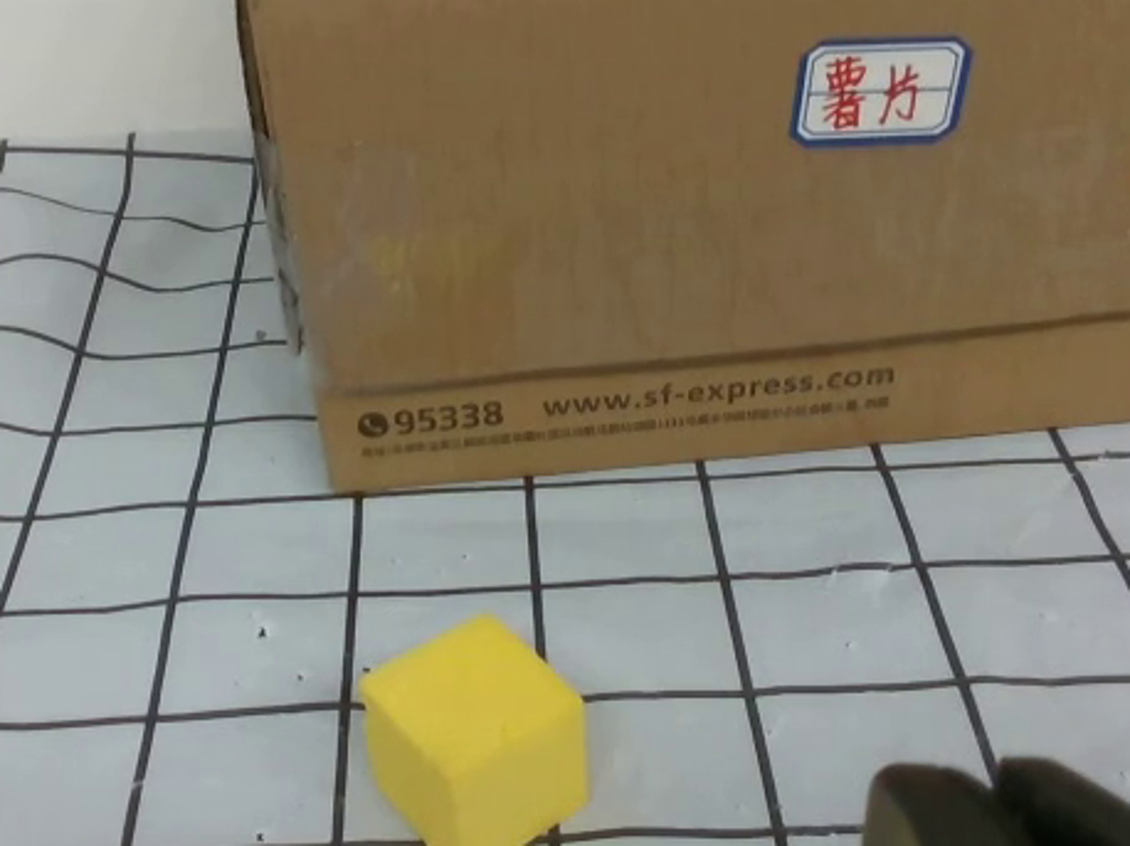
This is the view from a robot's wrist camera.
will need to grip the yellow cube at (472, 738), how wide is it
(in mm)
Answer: 47 mm.
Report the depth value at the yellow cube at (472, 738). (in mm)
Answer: 295 mm.
